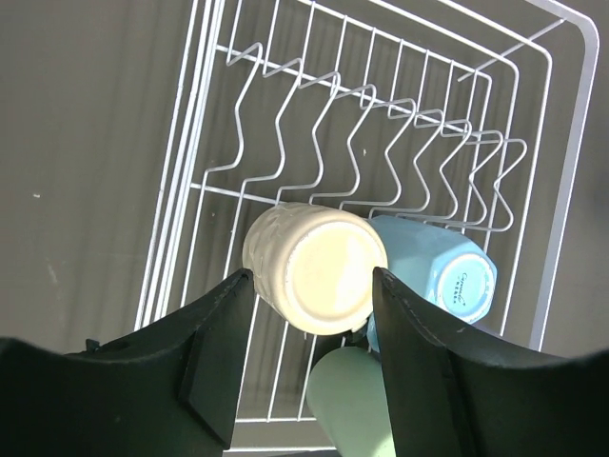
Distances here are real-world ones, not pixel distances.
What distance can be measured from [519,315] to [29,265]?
19.64 inches

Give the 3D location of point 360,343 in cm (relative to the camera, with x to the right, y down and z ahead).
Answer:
(4.9, 11.0, 35.9)

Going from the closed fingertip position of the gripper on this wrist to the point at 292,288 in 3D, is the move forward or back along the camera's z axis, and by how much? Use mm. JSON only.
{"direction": "forward", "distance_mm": 79}

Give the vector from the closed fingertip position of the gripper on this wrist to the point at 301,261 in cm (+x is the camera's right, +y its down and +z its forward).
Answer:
(-0.6, 0.1, 8.1)

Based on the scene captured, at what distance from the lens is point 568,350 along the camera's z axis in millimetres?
478

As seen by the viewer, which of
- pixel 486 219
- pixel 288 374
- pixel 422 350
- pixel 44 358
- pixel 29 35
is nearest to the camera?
pixel 44 358

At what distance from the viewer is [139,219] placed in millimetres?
298

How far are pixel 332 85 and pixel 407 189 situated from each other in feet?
0.418

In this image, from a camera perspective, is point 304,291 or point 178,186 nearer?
point 304,291

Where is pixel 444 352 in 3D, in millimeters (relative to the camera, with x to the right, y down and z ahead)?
(25, 23, 68)

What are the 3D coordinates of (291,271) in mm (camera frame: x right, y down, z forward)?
(-11, 26, 228)

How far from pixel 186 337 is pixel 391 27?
36.8 centimetres

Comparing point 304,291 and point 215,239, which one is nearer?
point 304,291

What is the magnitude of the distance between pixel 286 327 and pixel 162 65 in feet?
0.801

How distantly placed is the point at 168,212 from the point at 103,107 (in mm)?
101

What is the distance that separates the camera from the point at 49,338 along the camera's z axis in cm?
28.4

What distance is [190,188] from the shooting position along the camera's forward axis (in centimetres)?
30.8

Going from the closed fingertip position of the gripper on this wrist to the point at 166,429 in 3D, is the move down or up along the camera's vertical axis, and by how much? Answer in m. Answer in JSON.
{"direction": "down", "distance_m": 0.018}

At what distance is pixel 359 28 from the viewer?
0.343m

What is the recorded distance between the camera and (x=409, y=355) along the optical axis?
0.091m

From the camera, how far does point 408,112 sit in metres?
0.366

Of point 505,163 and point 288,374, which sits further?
point 505,163

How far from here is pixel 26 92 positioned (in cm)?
26.8

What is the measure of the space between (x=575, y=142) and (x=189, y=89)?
320mm

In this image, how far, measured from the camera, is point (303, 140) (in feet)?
1.109

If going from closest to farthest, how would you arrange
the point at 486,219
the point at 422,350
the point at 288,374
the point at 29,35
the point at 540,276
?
the point at 422,350
the point at 29,35
the point at 288,374
the point at 486,219
the point at 540,276

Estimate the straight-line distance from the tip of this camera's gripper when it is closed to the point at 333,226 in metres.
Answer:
0.089
